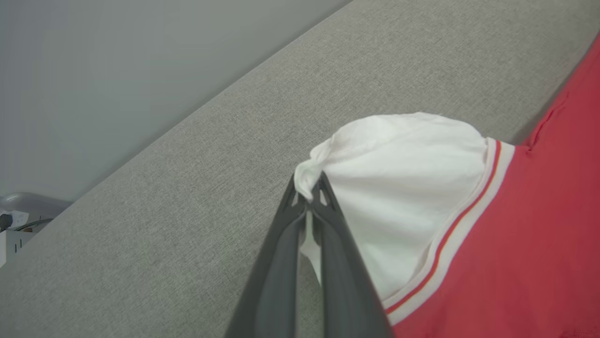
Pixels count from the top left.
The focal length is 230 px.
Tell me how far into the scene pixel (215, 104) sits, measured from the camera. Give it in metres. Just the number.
0.244
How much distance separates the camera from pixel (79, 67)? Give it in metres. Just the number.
0.309
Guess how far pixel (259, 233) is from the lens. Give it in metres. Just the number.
0.168
